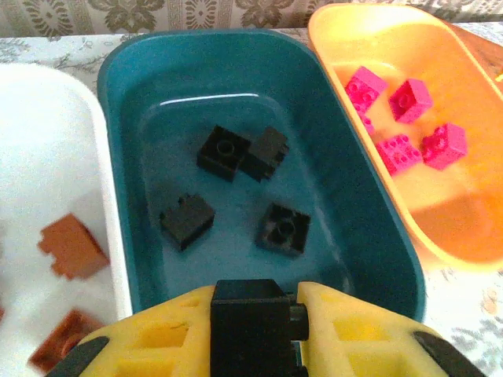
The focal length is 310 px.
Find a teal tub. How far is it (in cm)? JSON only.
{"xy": [236, 86], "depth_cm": 27.6}
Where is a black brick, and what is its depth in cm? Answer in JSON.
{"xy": [247, 310], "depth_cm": 7.3}
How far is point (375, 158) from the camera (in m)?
0.203
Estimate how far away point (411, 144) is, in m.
0.304
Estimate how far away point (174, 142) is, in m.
0.253
